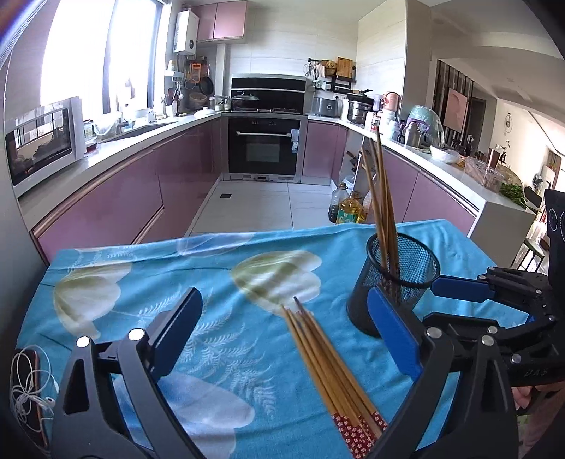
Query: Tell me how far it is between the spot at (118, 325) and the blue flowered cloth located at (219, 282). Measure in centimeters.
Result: 15.5
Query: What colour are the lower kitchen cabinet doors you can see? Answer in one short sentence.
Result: The lower cabinet doors are purple.
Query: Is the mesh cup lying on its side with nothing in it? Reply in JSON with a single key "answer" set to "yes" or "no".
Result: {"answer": "no"}
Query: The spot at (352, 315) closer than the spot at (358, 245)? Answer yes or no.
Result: yes
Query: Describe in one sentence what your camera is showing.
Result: A gripper reaches over a table with a patterned covering, where several thin wooden sticks lie beside a black mesh cup holding more sticks, with a kitchen in the background.
